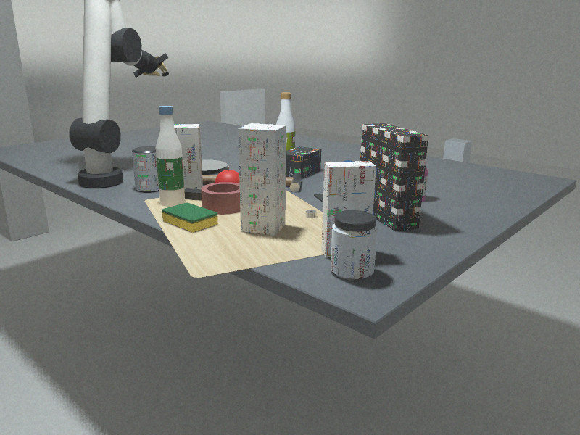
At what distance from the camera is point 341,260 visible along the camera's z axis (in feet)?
2.604

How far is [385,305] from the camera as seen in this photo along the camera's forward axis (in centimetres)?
72.5

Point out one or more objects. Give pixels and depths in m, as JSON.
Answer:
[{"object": "box", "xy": [396, 172], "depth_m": 0.991}, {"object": "jar", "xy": [354, 244], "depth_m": 0.776}]

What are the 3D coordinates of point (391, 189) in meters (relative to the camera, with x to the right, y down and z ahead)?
(0.212, -0.058, 1.013)

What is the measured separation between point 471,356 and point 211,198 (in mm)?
1238

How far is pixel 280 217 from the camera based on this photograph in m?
1.005

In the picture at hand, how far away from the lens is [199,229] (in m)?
1.007

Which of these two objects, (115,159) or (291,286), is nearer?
(291,286)

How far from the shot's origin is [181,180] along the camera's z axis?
115.8 cm

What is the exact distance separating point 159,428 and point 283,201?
2.869ft

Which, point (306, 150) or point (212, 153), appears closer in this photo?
point (306, 150)

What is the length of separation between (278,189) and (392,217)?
0.251 metres

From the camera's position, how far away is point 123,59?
51.54 inches

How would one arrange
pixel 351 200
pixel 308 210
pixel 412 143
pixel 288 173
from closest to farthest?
1. pixel 351 200
2. pixel 412 143
3. pixel 308 210
4. pixel 288 173

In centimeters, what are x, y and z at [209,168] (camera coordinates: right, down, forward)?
(-24.9, -15.2, 151.2)

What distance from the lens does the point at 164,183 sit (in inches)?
45.00

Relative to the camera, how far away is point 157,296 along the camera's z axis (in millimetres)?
2213

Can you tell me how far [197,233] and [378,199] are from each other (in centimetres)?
39.8
